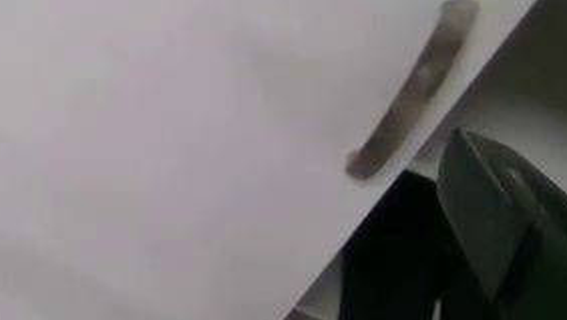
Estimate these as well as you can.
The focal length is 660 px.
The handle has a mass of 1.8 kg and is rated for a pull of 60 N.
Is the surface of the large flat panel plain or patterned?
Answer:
Plain, with soft shading
Estimate the camera's range to the spot at pixel (51, 262). In metres, please. Roughly is fine.
Answer:
0.50 m.
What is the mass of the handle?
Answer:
1.8 kg
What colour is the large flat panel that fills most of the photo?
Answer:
White or very pale grey
For this photo, is the spot at (429, 298) or the door handle at (415, 83) closer to the camera?
Answer:
The door handle.
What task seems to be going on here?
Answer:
The gripper seems to be opening or closing a door or drawer.
What's the length of the vector from the spot at (429, 298) to the door handle at (415, 83) (metres)? Roughly is fine.
Answer:
0.39 m.
